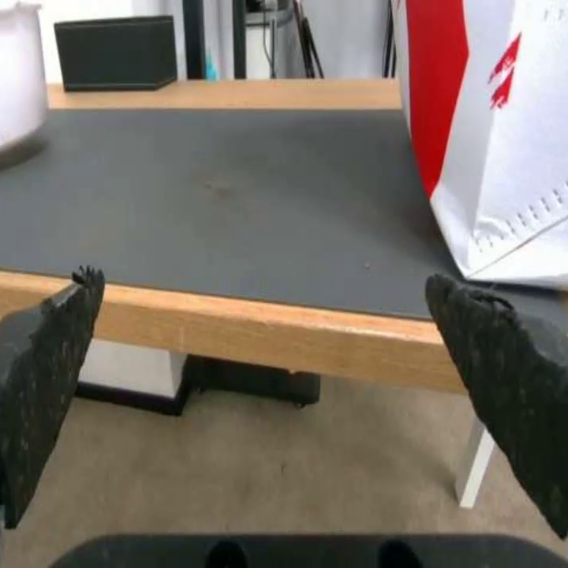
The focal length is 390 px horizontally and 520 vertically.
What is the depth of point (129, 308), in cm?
22.3
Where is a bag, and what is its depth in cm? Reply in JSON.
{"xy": [505, 77], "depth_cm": 17.9}
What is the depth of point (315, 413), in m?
1.20
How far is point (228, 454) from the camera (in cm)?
110.4
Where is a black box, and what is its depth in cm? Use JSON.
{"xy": [126, 54], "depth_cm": 72.3}
